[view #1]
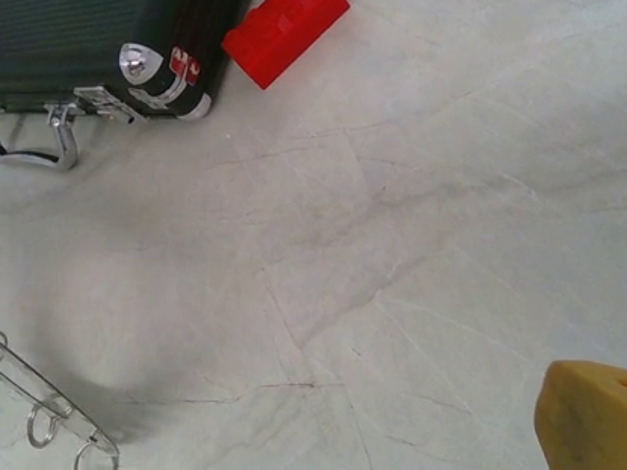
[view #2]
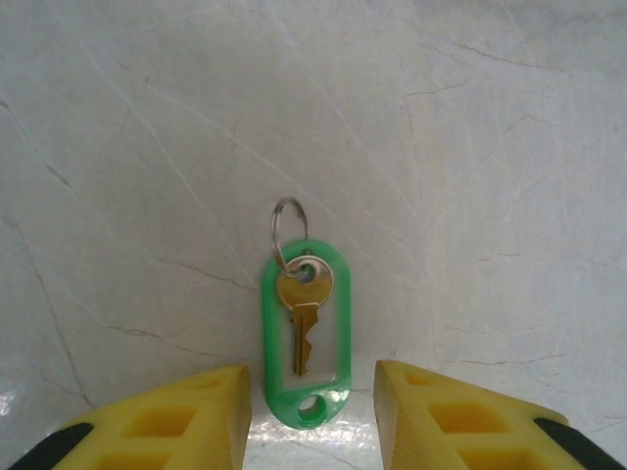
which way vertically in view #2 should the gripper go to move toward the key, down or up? up
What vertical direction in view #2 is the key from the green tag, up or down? up
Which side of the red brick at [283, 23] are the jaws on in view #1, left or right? left
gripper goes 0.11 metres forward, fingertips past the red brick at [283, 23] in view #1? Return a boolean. false
